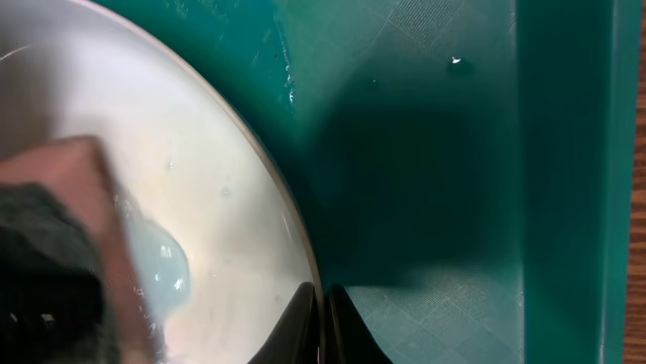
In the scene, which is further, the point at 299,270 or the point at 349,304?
the point at 299,270

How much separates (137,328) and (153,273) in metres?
0.025

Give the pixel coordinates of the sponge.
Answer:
(61, 233)

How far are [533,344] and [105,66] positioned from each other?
0.152 metres

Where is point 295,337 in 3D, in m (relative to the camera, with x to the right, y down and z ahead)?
(-0.005, 0.030, 0.063)

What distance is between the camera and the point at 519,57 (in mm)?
78

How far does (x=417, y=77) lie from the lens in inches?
3.33

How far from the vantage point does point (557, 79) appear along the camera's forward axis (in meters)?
0.075

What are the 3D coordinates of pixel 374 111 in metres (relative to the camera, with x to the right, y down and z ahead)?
(0.015, -0.019, 0.090)

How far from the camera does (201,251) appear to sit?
0.111 m

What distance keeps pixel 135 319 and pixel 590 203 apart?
0.492ft

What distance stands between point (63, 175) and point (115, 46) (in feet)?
0.149

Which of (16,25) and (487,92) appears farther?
(16,25)

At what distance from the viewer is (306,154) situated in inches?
3.85

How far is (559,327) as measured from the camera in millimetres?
90

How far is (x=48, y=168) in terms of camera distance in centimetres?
10.5

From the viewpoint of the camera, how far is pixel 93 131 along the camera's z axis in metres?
0.106
